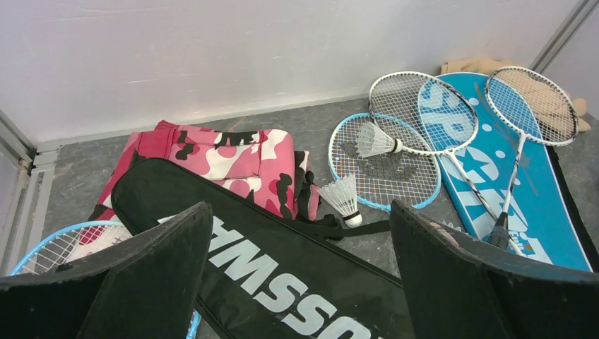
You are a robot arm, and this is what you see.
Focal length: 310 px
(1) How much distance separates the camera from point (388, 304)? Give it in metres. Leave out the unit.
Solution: 0.366
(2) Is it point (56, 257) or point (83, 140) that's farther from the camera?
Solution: point (83, 140)
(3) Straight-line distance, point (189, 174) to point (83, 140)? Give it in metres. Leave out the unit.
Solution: 0.265
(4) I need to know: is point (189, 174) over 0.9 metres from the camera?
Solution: Nope.
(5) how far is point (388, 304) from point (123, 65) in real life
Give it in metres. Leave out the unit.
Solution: 0.527
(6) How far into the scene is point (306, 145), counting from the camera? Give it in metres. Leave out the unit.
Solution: 0.569
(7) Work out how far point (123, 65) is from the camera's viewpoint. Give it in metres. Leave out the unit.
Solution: 0.488
